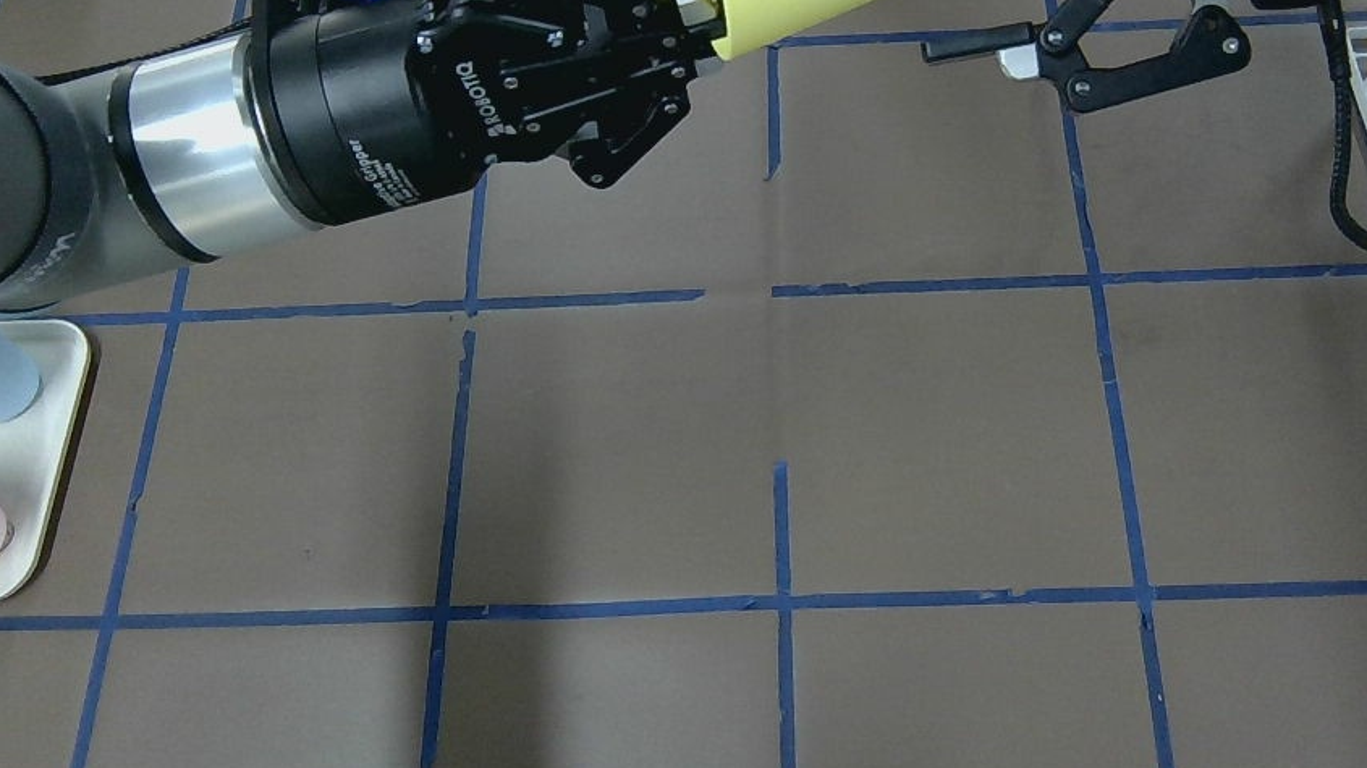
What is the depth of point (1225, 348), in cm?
84.2
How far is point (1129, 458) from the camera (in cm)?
81.6
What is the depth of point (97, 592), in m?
0.815
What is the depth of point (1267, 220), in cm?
88.3
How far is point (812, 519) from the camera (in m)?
0.806
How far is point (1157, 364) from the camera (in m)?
0.842
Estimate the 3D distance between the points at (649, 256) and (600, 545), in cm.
23.4
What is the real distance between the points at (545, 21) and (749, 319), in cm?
49.9
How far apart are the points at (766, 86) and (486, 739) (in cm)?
55.4
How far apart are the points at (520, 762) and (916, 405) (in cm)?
36.9
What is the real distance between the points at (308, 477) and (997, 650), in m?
0.512
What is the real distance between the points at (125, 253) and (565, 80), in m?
0.167
